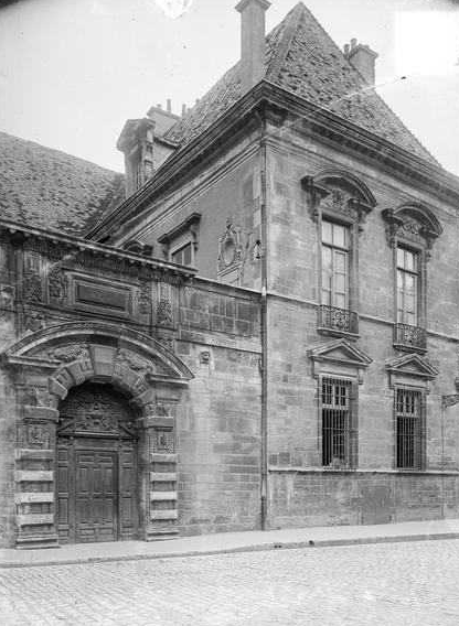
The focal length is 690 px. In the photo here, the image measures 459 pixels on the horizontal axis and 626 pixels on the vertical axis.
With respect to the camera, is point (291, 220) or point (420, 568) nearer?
point (420, 568)

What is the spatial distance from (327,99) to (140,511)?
36.2ft

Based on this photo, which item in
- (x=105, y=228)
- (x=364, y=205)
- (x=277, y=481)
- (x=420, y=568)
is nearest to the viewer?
(x=420, y=568)

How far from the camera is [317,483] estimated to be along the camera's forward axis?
50.2 feet

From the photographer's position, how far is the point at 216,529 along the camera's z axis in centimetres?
1342

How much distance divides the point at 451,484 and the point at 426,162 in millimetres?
8673

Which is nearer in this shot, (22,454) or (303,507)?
(22,454)

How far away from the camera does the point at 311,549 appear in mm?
12110

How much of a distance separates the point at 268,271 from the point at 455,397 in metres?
7.17

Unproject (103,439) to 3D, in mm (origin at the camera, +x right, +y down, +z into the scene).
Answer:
(-2270, 2269, 12456)

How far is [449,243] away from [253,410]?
8804 millimetres

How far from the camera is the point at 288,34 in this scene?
18185mm

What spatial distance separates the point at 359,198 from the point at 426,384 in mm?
5316

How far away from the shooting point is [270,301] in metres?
15.1

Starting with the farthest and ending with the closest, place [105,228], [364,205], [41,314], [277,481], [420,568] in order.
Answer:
[105,228] → [364,205] → [277,481] → [41,314] → [420,568]

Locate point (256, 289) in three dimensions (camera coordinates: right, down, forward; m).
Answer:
(0.59, -0.52, 15.11)

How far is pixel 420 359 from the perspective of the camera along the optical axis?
1827 cm

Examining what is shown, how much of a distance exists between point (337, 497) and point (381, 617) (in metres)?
10.1

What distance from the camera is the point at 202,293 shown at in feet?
45.4

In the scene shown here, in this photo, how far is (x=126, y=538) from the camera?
1235cm

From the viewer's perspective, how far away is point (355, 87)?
779 inches

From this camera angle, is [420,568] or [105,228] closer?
[420,568]

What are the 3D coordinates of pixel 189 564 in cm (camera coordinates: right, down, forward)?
(-57, 357, 983)
